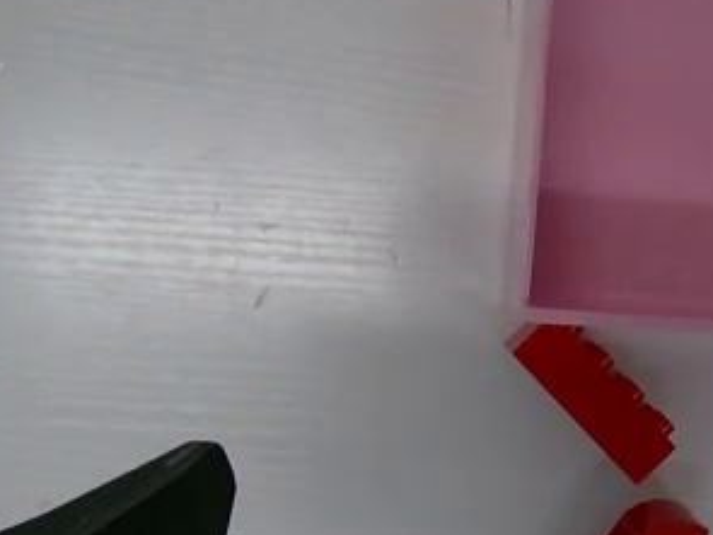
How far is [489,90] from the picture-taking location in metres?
0.341

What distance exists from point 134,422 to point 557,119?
0.607 feet

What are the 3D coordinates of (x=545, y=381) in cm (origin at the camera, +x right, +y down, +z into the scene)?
(6.3, 3.8, 31.1)

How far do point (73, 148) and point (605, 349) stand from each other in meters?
0.199

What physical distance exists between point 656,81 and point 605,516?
16.0 cm

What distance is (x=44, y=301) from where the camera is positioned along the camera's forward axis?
353 millimetres

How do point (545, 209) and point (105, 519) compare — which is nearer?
point (105, 519)

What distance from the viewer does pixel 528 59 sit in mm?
334

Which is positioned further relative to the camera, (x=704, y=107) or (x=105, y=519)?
(x=704, y=107)

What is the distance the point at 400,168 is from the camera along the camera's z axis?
34.4cm

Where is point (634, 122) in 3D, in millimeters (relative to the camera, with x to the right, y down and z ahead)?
(99, -52, 335)

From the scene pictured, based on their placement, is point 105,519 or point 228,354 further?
point 228,354

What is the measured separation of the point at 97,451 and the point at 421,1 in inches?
7.71

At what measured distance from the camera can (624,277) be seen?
0.335m

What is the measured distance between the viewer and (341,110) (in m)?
0.345

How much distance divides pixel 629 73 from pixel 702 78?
0.027 meters

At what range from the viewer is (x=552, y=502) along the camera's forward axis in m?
0.341

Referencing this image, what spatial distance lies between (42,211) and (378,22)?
0.133m

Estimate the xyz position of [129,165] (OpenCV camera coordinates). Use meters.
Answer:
(-0.077, -0.034, 0.351)

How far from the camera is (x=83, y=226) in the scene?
0.352m

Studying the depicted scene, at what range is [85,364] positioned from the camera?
0.353 m
